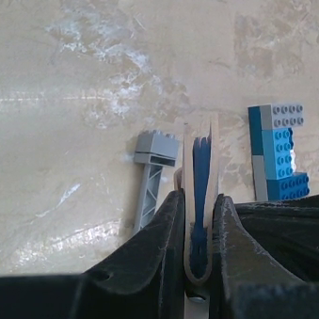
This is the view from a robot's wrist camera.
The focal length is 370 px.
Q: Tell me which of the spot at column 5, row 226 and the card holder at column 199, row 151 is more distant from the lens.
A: The spot at column 5, row 226.
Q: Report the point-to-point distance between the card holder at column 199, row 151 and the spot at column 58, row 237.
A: About 24.3 centimetres.
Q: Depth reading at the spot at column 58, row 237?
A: About 35.6 centimetres.
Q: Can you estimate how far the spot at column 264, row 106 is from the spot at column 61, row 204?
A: About 26.1 centimetres.
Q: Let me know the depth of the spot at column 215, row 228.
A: About 11.3 centimetres.
